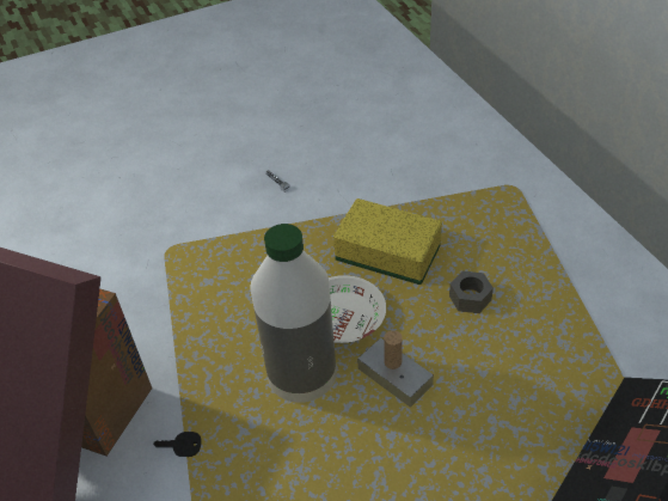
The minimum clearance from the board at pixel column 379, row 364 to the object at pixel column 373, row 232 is 0.091 m.
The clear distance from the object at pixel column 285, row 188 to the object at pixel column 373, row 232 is 0.099 m.
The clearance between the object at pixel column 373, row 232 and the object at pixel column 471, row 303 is 0.033 m.
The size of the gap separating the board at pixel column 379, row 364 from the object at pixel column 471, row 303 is 0.087 m.
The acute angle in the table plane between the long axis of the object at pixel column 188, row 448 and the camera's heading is 83 degrees.
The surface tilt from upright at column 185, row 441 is 90 degrees.
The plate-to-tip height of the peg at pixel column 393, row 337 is 0.038 m.
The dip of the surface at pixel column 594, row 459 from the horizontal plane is 35 degrees.
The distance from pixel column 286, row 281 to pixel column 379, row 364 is 0.158 m.
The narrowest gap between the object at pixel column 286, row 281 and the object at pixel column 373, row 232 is 0.114 m.
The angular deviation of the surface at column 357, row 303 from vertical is 89 degrees.
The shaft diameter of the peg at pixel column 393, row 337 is 0.017 m.
